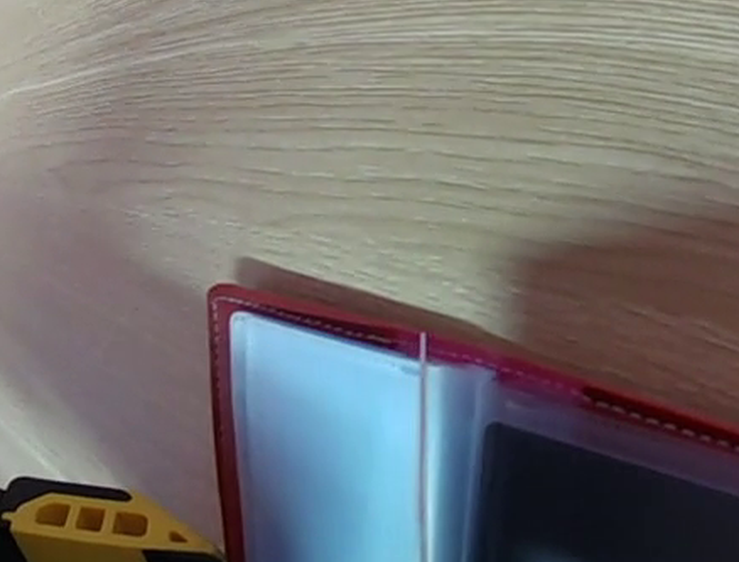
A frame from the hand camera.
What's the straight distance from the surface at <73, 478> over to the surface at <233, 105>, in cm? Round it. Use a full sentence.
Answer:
As the crow flies, the surface at <73, 478> to the surface at <233, 105> is 20 centimetres.
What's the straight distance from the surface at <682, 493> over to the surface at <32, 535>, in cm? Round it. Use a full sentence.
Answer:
As the crow flies, the surface at <682, 493> to the surface at <32, 535> is 16 centimetres.
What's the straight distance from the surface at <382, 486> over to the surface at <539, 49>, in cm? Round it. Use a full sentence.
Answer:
As the crow flies, the surface at <382, 486> to the surface at <539, 49> is 9 centimetres.
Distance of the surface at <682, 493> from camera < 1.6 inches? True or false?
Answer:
false
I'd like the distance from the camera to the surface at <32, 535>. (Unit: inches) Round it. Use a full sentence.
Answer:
The z-distance from the camera to the surface at <32, 535> is 7 inches.
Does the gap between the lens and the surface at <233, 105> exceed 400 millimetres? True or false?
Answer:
false
